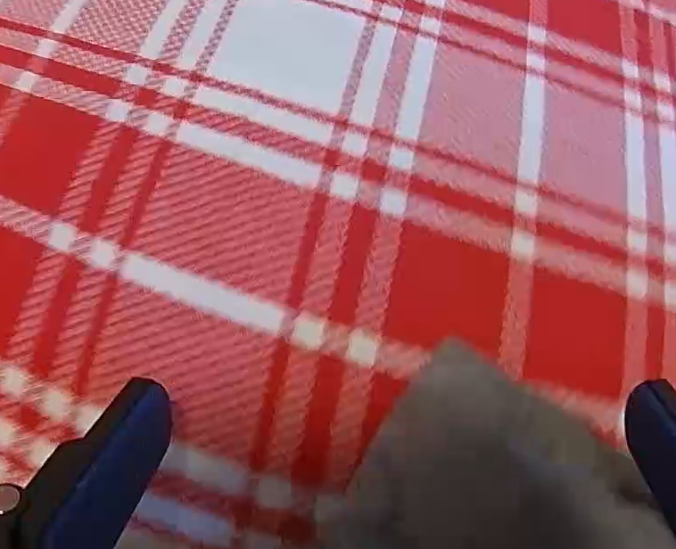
From where the camera stands, is the spot at pixel column 347, row 413 or the spot at pixel column 160, row 113 closer?
=> The spot at pixel column 347, row 413
How far is it from the spot at pixel column 160, row 113 over to the spot at pixel column 643, row 224?
=> 153 millimeters
Now determine: the spot at pixel column 254, row 463 or the spot at pixel column 378, row 8, which is farther from the camera?
=> The spot at pixel column 378, row 8
What's the distance to the spot at pixel column 325, row 258 from the camera position?
=> 144 millimeters
